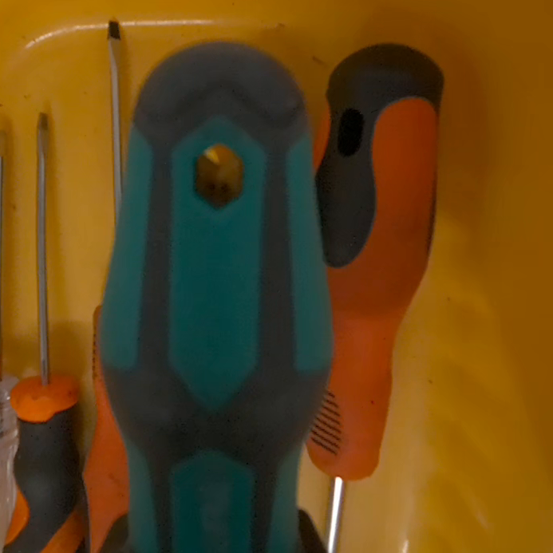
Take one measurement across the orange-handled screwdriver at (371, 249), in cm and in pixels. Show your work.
Actual span ~ 9.9 cm
Edges: (357, 479), (385, 44)
Span in pixels = sqrt((385 - 357)**2 + (479 - 44)**2) = 436 px
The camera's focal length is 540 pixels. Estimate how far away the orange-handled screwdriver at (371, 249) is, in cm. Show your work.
Depth = focal length * actual span / span in pixels = 540 * 9.9 / 436 = 12.3 cm
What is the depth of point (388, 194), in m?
0.120
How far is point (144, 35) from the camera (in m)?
0.149
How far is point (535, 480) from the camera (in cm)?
10.7
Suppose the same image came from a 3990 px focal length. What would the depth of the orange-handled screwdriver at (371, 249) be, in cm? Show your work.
Depth = focal length * actual span / span in pixels = 3990 * 9.9 / 436 = 90.6 cm
